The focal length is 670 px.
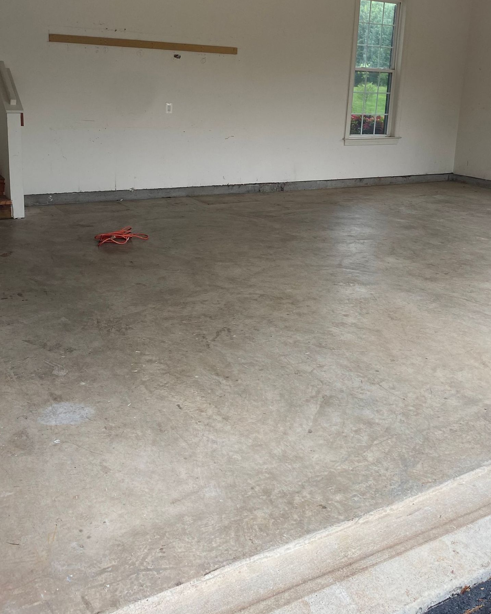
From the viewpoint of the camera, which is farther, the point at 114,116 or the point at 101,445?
the point at 114,116

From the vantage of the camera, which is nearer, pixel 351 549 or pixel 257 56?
pixel 351 549

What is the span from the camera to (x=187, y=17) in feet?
24.4

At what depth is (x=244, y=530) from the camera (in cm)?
213

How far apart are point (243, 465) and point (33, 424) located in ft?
2.97

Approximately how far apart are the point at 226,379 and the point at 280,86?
6009mm

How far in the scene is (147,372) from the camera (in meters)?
3.26

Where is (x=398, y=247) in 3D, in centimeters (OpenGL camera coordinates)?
(136, 53, -592)

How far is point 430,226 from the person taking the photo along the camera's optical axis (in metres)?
6.87

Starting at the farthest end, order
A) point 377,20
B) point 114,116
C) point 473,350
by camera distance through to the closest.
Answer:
point 377,20
point 114,116
point 473,350

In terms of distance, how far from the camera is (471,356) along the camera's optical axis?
358cm

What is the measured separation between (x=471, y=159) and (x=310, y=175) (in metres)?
2.85

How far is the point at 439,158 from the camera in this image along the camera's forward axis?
1023cm

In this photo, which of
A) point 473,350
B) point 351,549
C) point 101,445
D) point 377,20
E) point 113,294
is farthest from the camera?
point 377,20

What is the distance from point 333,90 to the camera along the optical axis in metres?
8.75

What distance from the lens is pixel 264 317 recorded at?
4.06 metres

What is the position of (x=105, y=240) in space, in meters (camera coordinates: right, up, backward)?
(-1.18, 0.56, -5.65)

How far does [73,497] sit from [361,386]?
148 cm

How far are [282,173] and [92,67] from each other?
2.80 m

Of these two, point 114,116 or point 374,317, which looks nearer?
point 374,317

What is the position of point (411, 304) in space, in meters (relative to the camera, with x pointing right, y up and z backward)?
(1.10, 0.01, -4.39)

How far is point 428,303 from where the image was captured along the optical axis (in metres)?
4.43

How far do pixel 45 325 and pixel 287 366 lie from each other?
4.69 ft
